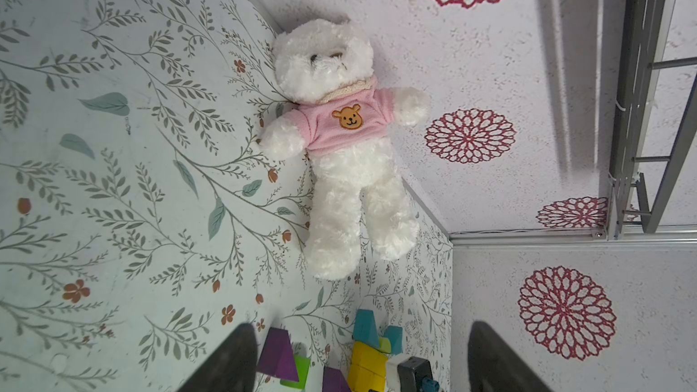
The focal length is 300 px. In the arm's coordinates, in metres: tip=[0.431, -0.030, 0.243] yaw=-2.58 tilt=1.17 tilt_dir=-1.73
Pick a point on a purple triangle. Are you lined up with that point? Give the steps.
Purple triangle: pixel (278, 356)
Going straight down, the gripper lands at: (367, 336)
Gap right in the image ≈ 0.162 m (as if seen from straight overhead; perspective puts the point's pixel left of the landing spot)
Gap up in the image ≈ -0.068 m
Image right, in the arm's axes = (cos(yaw), sin(yaw)) = (cos(-2.58), sin(-2.58)) = (-0.846, -0.533)
Image up, in the arm's axes = (-sin(yaw), cos(yaw)) = (0.533, -0.846)
Move = gap right * image right + gap up * image up = 0.162 * (-0.846, -0.533) + (-0.068) * (0.533, -0.846) = (-0.173, -0.029) m
Target = tip + move = (0.431, -0.030) + (-0.173, -0.029) = (0.258, -0.059) m
Length of the move = sqrt((-0.173)^2 + (-0.029)^2) = 0.175 m
Lined up (within 0.02 m)? 0.175 >= 0.02, so no
